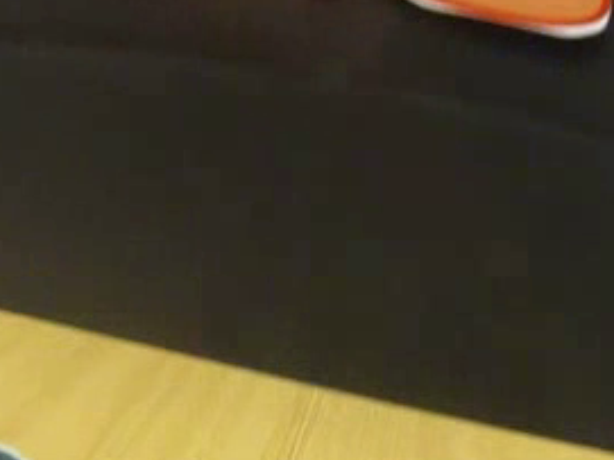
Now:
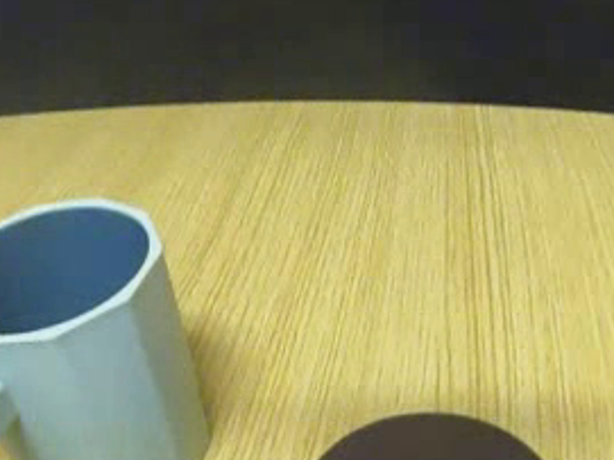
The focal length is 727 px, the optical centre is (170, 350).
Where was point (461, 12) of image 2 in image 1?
[321, 316]
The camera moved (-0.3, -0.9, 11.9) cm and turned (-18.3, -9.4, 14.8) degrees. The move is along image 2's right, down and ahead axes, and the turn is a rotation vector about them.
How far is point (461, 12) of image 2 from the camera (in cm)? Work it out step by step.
Same point in image 1: (321, 316)
Lens distortion: too large to triangulate
Estimated depth ≈ 34.9 cm
